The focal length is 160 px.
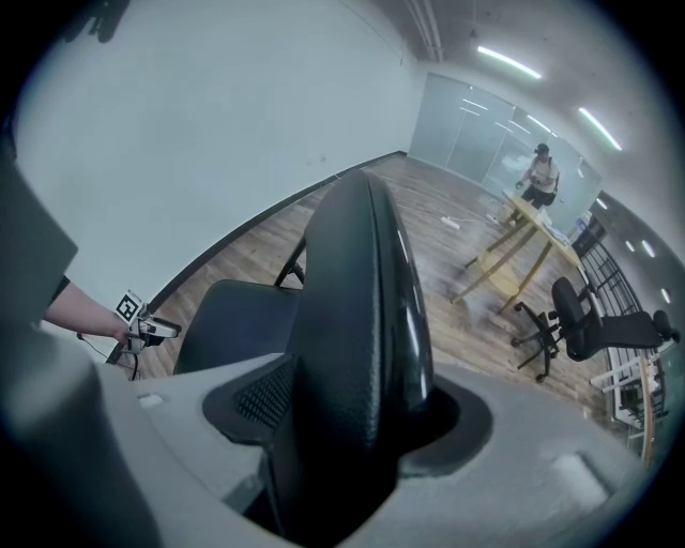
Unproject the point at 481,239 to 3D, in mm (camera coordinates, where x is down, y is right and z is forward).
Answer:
(-413, 1526, 1464)

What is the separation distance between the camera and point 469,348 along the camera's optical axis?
78.1 centimetres

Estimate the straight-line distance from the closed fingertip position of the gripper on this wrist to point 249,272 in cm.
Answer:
104.1

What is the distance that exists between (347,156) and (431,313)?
2.049m

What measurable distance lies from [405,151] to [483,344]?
430.5cm

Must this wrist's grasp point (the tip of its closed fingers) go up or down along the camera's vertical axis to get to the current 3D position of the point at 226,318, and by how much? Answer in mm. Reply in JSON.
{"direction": "down", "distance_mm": 72}

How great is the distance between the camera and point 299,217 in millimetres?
1328

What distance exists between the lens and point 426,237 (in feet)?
4.392

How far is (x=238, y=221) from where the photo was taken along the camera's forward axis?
3.486 feet

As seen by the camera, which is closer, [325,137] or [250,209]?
[250,209]

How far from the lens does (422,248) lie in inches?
48.75

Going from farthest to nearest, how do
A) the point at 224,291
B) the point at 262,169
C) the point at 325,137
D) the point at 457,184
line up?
1. the point at 457,184
2. the point at 325,137
3. the point at 262,169
4. the point at 224,291

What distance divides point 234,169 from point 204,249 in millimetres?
586

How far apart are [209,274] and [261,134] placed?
1037 millimetres

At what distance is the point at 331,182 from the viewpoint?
5.893 ft

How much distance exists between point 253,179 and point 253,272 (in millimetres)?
697

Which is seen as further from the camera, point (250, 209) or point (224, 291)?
point (250, 209)

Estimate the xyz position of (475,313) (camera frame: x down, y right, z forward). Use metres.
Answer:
(0.257, 0.910, 0.924)

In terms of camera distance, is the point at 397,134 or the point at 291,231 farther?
the point at 397,134

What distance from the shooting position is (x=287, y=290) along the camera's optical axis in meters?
0.491

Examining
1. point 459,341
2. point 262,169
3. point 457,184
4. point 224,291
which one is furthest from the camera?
point 457,184

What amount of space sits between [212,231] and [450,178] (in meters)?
3.964

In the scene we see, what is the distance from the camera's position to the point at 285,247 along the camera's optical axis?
1.105m

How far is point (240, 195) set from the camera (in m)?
0.975

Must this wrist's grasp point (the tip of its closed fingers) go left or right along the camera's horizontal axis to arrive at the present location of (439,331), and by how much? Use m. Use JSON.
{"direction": "right", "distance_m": 0.563}

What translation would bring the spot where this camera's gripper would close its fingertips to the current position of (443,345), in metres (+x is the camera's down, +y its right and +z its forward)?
(0.340, 0.570, 0.686)

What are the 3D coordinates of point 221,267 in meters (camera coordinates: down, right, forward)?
(-0.062, -0.846, 0.949)
